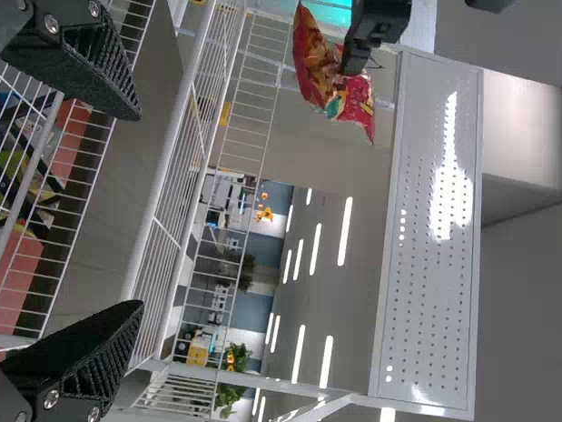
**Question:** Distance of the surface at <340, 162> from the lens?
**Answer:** 6.7 ft

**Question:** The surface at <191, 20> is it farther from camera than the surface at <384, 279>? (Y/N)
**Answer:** Y

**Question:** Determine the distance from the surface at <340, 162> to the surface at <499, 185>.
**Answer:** 2.9 ft

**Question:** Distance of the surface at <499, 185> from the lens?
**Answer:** 6.3 ft

